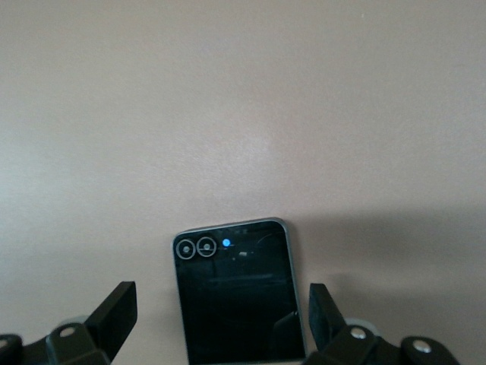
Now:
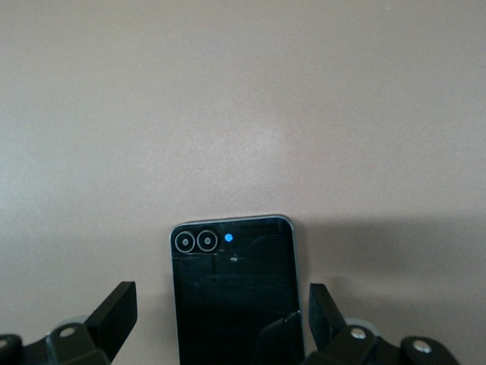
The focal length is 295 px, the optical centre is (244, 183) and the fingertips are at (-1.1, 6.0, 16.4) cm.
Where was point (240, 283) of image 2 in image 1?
[240, 284]
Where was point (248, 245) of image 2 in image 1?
[245, 248]
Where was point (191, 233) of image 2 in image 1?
[191, 240]
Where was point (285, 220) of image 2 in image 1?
[278, 222]
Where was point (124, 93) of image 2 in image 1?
[121, 112]
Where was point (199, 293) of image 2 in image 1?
[202, 296]
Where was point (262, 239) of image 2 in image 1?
[258, 242]
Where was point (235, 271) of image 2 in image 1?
[234, 273]
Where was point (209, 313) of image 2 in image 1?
[213, 315]
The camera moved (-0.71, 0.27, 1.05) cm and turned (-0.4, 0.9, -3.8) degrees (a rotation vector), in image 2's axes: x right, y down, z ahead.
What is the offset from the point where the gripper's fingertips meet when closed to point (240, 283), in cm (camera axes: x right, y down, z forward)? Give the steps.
In image 1: (240, 284)
Lens distortion: small
Without the rotation = (240, 284) rotated by (0.4, -0.9, 3.8) degrees = (229, 281)
Disparity in x = 229 - 240 = -11 px
Pixels from centre = 229 - 244 = -15 px
Depth = (focal length * move right - pixels from centre * move ahead) / disparity = (295 * (-0.71) - (-15) * 1.05) / (-11) = (-209.45 - (-15.75)) / (-11) = -193.7 / (-11) = 17.6 cm
Right of the camera = (x - centre x) * depth / focal length = (240 - 244) * 17.6 / 295 = -0.2 cm
Down from the camera = (y - centre y) * depth / focal length = (283 - 183) * 17.6 / 295 = 6.0 cm
Offset = (right, down, depth) - fingertips = (-0.2, 6.0, 17.6) - (-1.1, 6.0, 16.4) = (0.9, 0.0, 1.2) cm
Between the fingers? maybe
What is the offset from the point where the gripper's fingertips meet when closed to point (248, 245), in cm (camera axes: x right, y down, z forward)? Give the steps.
In image 1: (245, 248)
Lens distortion: small
Without the rotation = (245, 248) rotated by (0.4, -0.9, 3.8) degrees = (236, 246)
Disparity in x = 236 - 248 = -12 px
Pixels from centre = 236 - 244 = -8 px
Depth = (focal length * move right - pixels from centre * move ahead) / disparity = (295 * (-0.71) - (-8) * 1.05) / (-12) = (-209.45 - (-8.4)) / (-12) = -201.05 / (-12) = 16.8 cm
Right of the camera = (x - centre x) * depth / focal length = (248 - 244) * 16.8 / 295 = 0.2 cm
Down from the camera = (y - centre y) * depth / focal length = (245 - 183) * 16.8 / 295 = 3.5 cm
Offset = (right, down, depth) - fingertips = (0.2, 3.5, 16.8) - (-1.1, 6.0, 16.4) = (1.3, -2.5, 0.4) cm
Between the fingers? no
